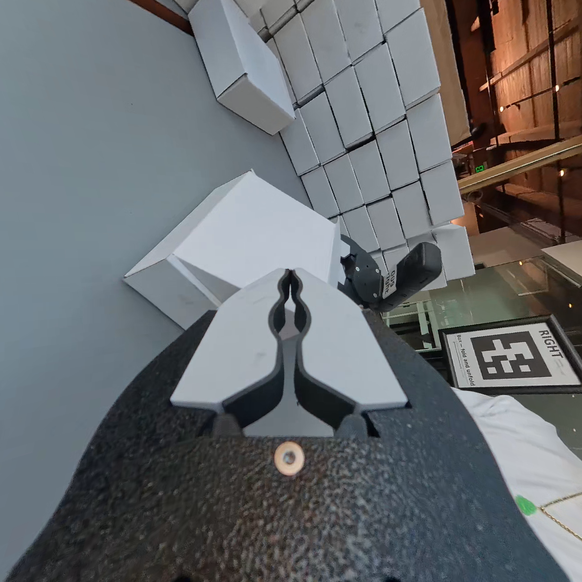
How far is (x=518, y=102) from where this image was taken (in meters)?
4.644

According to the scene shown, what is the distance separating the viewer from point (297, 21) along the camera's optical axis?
1.333 feet

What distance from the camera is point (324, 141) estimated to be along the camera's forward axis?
47.3cm

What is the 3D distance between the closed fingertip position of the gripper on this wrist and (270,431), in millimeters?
202

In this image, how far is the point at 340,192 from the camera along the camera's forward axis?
52.1 cm

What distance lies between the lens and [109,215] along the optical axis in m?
0.174

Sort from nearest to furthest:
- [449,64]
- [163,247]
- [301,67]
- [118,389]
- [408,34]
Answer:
[118,389] → [163,247] → [408,34] → [301,67] → [449,64]

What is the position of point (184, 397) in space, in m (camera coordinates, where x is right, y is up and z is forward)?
(-0.028, -0.028, 0.064)

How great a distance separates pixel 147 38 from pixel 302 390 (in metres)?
0.368

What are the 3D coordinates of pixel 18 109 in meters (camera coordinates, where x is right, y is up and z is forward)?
(-0.162, 0.107, 0.145)

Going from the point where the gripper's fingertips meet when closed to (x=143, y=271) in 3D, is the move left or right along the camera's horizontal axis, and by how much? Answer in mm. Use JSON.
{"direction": "left", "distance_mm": 95}

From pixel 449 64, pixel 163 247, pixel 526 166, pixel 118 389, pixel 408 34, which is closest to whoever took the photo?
pixel 118 389

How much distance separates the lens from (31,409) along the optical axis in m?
0.120

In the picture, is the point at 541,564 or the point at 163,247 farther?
the point at 163,247

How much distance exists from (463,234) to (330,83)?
0.385 m

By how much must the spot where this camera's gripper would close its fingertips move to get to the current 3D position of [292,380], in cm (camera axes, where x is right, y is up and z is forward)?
(0.2, -12.8, 17.8)

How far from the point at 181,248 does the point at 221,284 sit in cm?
3.3

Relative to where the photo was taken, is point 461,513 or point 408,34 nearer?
point 461,513

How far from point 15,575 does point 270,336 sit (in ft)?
0.212

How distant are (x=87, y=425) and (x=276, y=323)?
129 mm

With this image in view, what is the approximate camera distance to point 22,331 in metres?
0.124

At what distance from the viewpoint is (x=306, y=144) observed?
0.487 m

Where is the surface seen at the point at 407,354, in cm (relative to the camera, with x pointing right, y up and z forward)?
(3.7, -2.0, 7.7)

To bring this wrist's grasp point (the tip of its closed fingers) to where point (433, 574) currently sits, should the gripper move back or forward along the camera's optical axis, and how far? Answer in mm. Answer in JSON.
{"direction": "back", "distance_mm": 107}

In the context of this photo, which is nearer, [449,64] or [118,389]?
[118,389]

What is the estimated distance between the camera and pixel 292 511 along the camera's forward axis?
42 mm

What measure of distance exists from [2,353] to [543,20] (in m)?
6.753
